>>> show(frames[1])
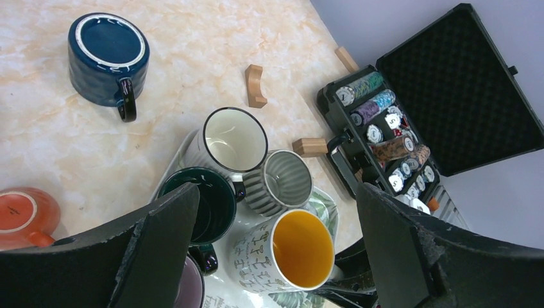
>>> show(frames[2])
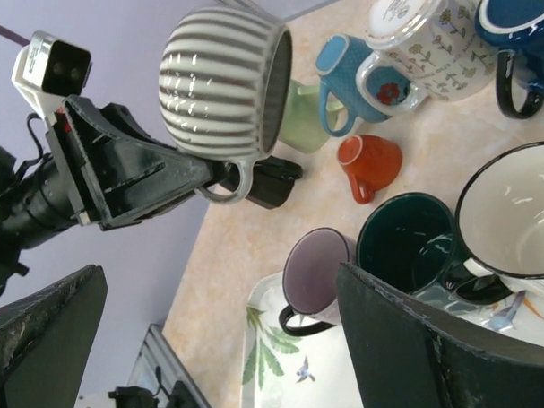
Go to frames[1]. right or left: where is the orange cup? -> left
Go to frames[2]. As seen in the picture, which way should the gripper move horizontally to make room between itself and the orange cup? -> left
